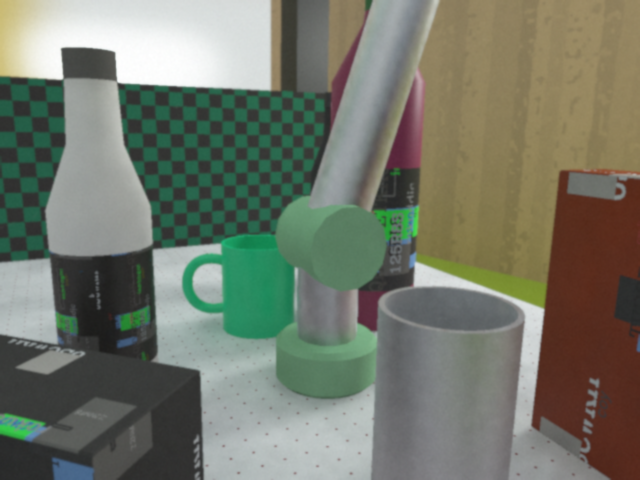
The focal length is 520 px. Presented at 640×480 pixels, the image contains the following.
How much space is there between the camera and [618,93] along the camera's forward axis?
3.01 meters

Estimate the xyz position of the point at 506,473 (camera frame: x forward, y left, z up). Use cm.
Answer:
(24.1, -8.7, -10.8)

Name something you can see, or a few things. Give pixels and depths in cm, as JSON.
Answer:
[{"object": "bottle", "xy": [100, 220], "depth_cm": 29.6}]

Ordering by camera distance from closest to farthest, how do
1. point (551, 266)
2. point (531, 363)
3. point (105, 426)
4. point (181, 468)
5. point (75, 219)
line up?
point (105, 426), point (181, 468), point (75, 219), point (551, 266), point (531, 363)

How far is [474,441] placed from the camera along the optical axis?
0.22 m

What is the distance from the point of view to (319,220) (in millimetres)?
346

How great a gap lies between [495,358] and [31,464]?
18.3 centimetres

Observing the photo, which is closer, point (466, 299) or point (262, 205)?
point (466, 299)

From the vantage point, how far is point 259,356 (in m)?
0.44

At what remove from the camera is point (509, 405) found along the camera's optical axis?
230 mm

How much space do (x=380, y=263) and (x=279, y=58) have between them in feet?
17.29

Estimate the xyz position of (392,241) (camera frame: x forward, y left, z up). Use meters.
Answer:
(0.482, -0.067, -0.001)

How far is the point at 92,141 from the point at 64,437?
0.17 metres

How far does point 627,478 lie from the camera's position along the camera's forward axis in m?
0.28

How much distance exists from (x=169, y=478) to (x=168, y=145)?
64.6 cm

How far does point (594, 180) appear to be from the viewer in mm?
285

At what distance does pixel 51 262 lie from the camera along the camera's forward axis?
310mm
